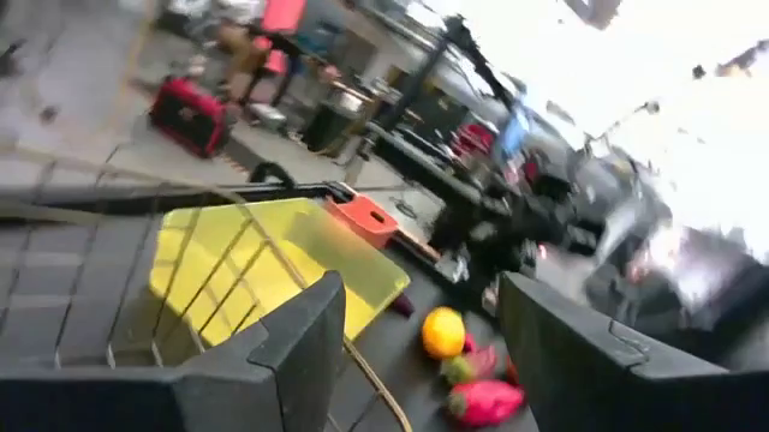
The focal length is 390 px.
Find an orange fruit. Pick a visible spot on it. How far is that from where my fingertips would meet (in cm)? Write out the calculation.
Where the fingertips would meet: at (424, 287), depth ≈ 11.0 cm
Orange fruit: at (441, 328), depth ≈ 49.4 cm
Ahead = object depth - fingertip depth = 49.4 - 11.0 = 38.4 cm
Right of the fingertips ≈ 5.8 cm
Down from the fingertips ≈ 11.9 cm
Distance = √(ahead² + right² + down²) = √(38.4² + 5.8² + 11.9²) = 40.6 cm
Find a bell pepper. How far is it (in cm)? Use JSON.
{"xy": [484, 401], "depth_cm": 42.9}
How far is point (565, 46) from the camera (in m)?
3.210
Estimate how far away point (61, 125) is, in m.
2.169
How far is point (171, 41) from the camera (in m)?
3.961
